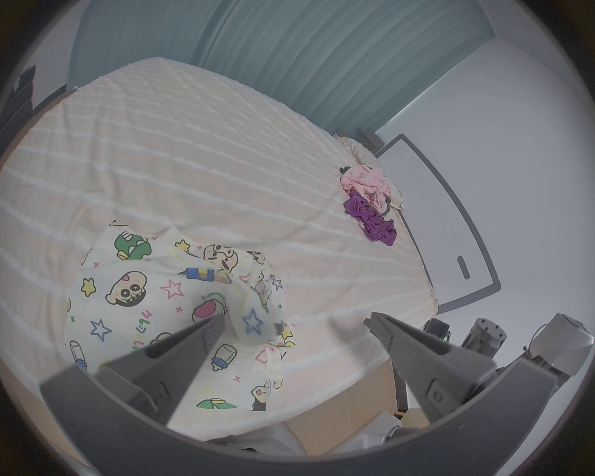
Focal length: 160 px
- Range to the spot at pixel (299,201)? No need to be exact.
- About 45 cm.
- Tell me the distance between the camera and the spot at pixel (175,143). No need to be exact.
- Somewhere near 29 cm.
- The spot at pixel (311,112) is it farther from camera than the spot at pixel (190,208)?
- Yes
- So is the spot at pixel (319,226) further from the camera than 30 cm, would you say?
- Yes
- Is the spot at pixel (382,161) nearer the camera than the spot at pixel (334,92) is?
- No
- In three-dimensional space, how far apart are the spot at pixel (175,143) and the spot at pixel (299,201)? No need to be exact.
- Somewhere around 35 cm.
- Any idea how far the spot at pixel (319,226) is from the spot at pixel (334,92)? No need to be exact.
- They're about 142 cm apart.
